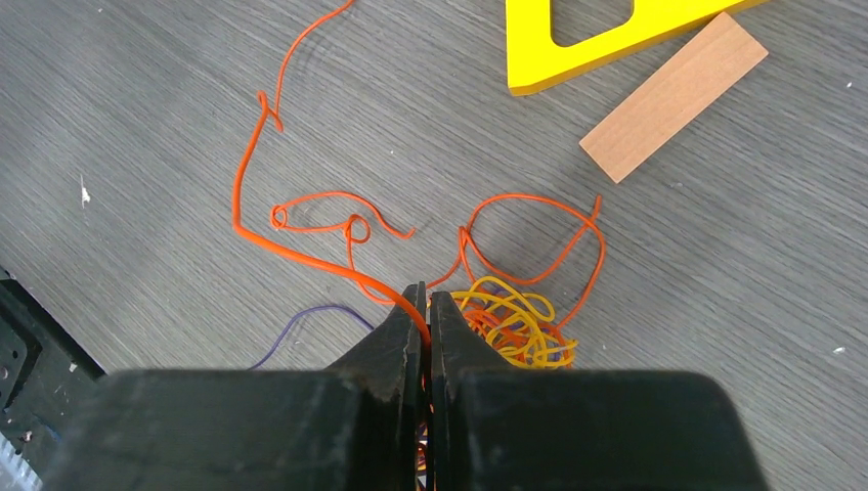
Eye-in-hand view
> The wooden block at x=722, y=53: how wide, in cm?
2.5
